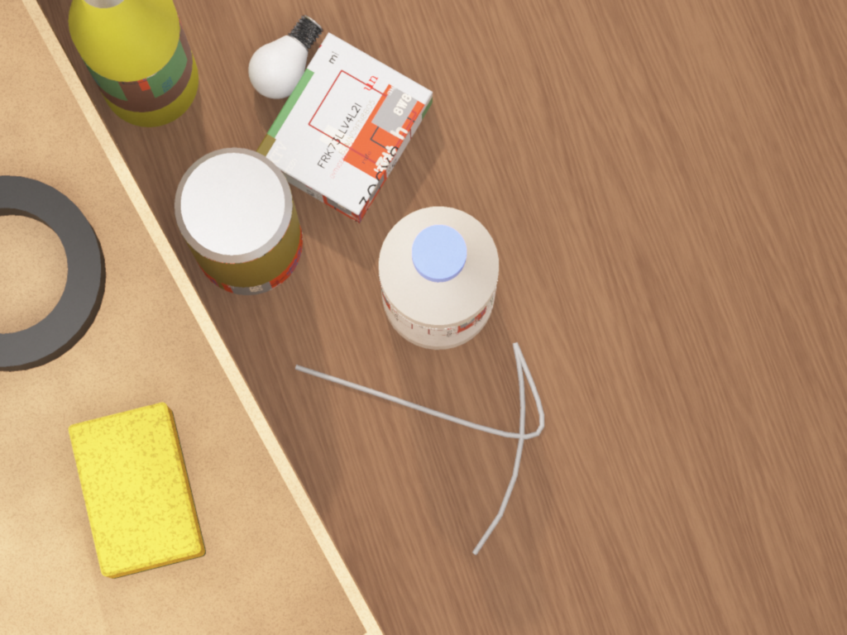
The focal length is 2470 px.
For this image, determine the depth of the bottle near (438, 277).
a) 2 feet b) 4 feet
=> b
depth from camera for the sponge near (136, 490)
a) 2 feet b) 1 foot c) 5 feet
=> c
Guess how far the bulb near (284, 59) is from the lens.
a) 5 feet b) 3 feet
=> a
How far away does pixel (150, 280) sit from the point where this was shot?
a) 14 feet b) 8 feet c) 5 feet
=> c
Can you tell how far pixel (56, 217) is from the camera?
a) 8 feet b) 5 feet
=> b
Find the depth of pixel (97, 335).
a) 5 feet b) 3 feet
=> a
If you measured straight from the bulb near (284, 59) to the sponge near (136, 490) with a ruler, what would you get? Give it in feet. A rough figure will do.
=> 1 foot
